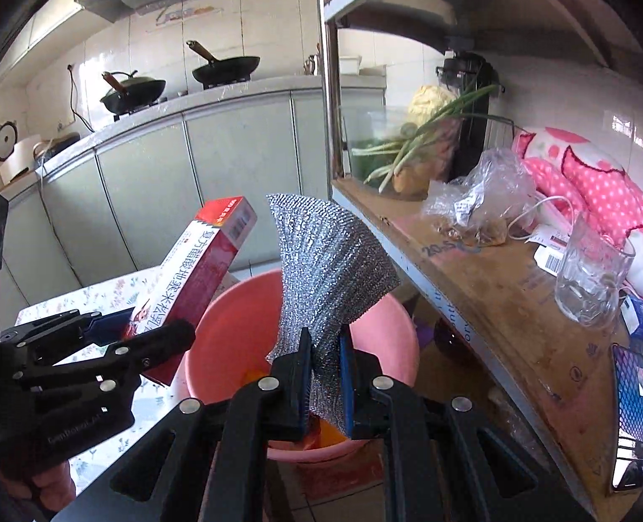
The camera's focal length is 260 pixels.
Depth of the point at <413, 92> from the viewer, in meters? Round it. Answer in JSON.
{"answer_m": 0.72}

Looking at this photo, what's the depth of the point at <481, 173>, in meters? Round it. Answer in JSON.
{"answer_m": 0.22}

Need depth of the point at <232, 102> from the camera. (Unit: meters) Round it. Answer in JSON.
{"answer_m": 0.75}

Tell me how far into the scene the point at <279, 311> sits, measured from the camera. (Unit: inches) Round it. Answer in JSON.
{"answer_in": 13}

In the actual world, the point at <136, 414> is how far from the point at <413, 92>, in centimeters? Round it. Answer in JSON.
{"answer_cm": 104}

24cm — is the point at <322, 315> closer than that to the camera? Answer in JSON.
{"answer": true}

